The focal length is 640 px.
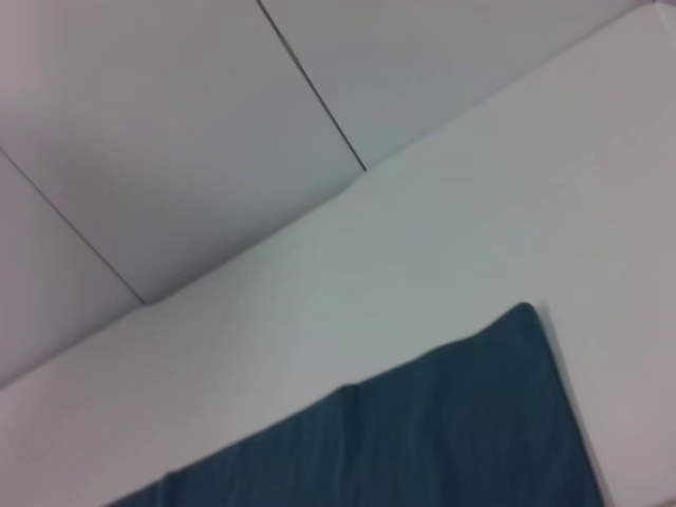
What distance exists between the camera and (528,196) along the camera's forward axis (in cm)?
57.7

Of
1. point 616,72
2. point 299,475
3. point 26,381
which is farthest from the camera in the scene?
point 26,381

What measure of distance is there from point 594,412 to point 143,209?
26.54 inches

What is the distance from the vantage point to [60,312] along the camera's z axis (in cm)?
96.3

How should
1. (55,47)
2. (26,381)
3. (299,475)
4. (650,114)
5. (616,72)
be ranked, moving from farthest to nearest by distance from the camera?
(26,381) > (55,47) > (616,72) > (650,114) > (299,475)

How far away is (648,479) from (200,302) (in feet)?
2.02

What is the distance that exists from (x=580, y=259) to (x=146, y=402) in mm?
475

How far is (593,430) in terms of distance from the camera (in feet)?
1.17

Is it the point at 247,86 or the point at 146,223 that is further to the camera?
the point at 146,223

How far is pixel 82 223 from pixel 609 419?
745 mm

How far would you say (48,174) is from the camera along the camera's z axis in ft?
2.79

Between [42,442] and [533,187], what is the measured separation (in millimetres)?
634

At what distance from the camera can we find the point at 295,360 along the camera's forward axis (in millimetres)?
590

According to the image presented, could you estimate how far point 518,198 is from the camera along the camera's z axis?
1.918 ft

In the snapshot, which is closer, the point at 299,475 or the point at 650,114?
the point at 299,475

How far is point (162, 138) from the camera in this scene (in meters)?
0.82

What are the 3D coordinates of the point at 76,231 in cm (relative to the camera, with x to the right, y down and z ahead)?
(-37.1, -3.4, 89.4)

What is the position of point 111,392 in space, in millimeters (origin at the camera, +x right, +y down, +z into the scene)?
(-279, 163, 772)

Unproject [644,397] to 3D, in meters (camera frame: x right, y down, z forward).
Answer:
(0.165, 0.078, 0.355)

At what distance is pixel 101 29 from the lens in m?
0.76

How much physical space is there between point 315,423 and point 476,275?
0.583 feet

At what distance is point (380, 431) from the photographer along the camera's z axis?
1.489ft

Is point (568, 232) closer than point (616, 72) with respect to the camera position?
Yes
